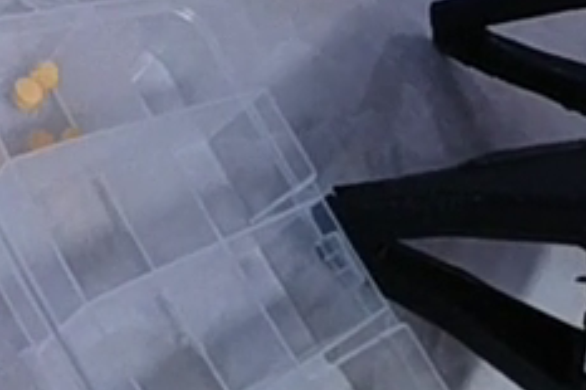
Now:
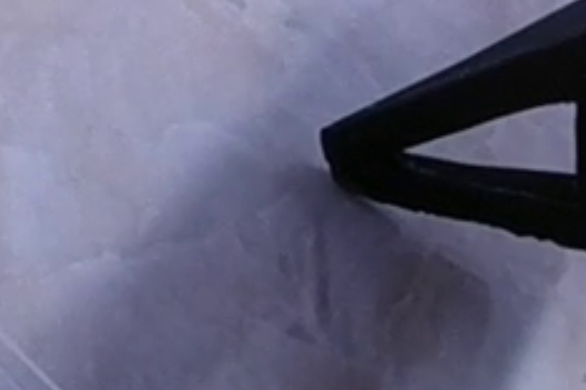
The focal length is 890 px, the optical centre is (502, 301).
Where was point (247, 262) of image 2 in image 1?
[343, 156]
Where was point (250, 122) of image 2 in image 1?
[340, 48]
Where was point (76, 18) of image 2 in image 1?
out of view
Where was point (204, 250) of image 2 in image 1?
[311, 141]
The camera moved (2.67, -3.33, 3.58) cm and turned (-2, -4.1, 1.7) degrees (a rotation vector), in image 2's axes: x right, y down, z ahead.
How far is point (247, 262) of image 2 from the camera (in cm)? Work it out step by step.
Match in image 1: (343, 156)
Lens distortion: too large to triangulate
Depth by eye ≈ 17.3 cm
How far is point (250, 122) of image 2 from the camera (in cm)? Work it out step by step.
Match in image 1: (340, 48)
Lens distortion: too large to triangulate
Depth by eye ≈ 18.6 cm
